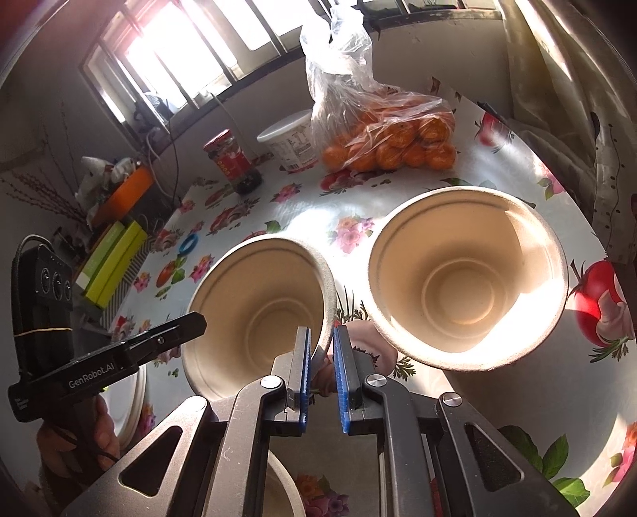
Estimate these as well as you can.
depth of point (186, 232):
52.5 centimeters
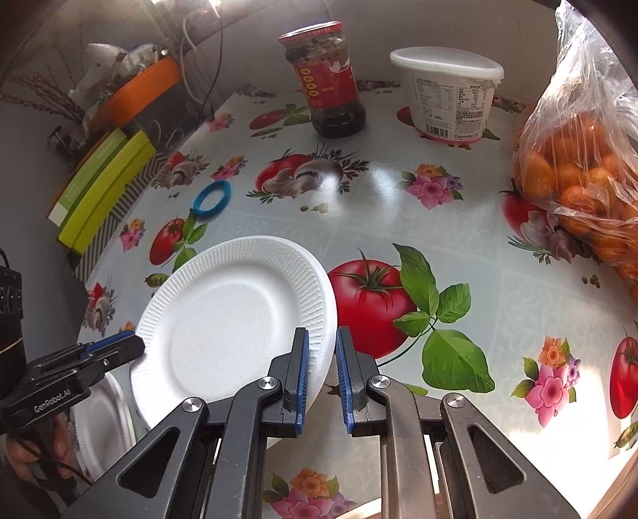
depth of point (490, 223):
15.1 centimeters
